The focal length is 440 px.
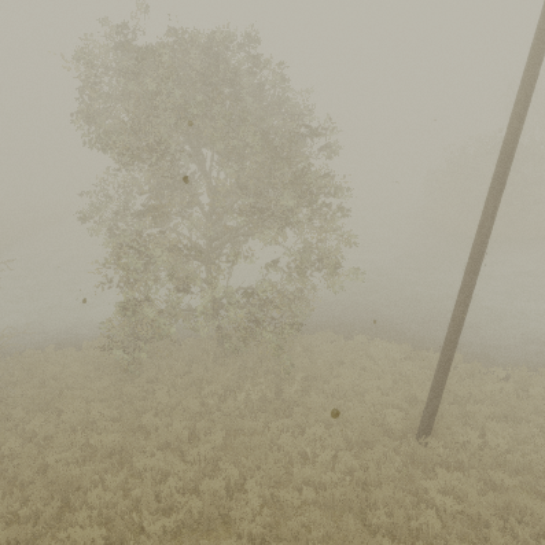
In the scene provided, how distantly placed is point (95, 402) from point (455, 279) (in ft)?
59.7

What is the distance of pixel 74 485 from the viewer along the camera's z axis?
414 inches

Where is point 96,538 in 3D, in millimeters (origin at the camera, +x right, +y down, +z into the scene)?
(-3482, 5103, 8862)

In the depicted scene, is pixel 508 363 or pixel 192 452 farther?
pixel 508 363

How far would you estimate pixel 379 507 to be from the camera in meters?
9.87

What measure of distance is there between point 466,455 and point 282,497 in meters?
4.49

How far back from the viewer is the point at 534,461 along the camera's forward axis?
10925 millimetres

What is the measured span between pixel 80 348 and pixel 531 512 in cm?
1498

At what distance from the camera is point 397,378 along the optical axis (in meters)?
14.7

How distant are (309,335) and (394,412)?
5249mm

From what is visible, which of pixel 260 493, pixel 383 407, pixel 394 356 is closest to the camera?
pixel 260 493

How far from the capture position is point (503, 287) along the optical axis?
22.7m

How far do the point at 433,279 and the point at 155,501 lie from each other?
18.0 metres

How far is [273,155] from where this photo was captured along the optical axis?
13120 millimetres

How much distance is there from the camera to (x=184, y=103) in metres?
11.2

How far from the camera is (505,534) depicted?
9343mm

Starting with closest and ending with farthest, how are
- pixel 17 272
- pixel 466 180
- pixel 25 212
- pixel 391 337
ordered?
pixel 391 337, pixel 17 272, pixel 466 180, pixel 25 212

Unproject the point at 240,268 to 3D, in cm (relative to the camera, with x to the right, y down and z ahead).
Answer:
(-215, -40, 2770)

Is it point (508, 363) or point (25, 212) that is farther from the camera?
point (25, 212)

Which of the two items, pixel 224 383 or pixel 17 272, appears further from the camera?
pixel 17 272

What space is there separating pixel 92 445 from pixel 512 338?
1474 centimetres
